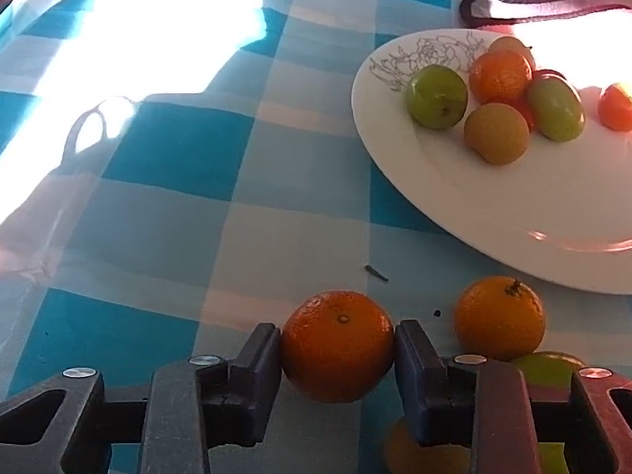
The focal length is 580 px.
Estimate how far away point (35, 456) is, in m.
0.063
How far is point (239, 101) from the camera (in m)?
0.274
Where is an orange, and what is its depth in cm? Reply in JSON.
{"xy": [339, 337], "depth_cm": 13.3}
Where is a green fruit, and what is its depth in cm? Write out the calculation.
Location: (438, 97)
Edge pixels: (414, 74), (460, 120)
Size in the image = √((460 - 414)² + (120 - 74)²) = 65 px
True size ≈ 3.0 cm
Depth = focal length × true size / size in the image = 580 × 3.0 / 65 = 26.8 cm
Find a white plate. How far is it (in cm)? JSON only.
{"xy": [609, 212], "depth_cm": 25.3}
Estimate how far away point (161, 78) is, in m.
0.281
